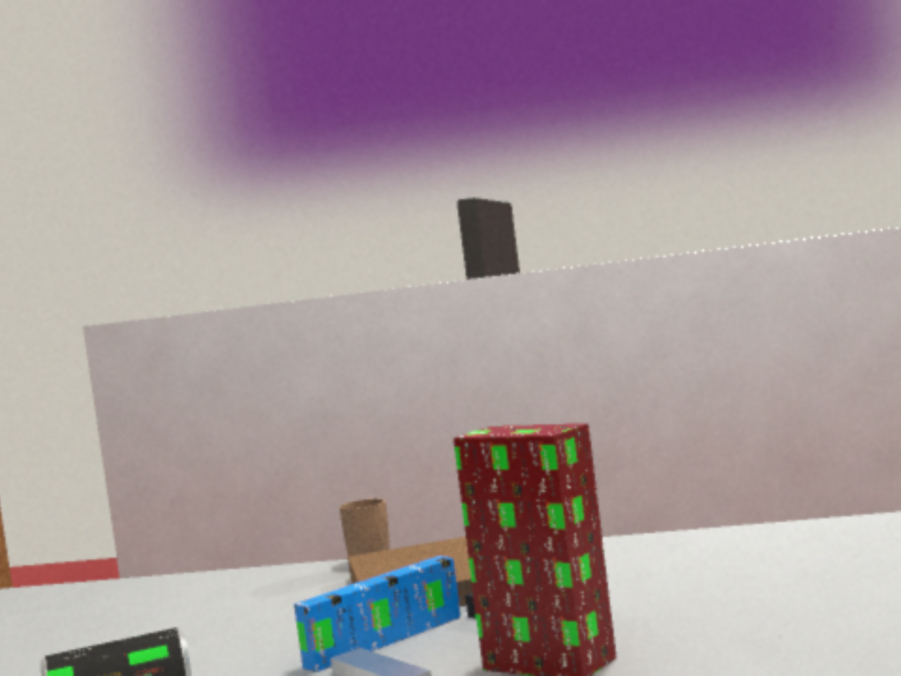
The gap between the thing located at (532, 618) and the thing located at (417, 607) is 13.2 cm.
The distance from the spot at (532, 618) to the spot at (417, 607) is 20.7 cm.
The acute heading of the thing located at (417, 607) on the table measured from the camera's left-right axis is 40°.
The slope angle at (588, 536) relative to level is 90°.
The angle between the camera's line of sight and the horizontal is 3°.
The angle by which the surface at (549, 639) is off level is 90°.
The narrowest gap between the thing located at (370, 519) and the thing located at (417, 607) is 25.1 cm.
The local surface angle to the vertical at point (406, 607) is 0°.
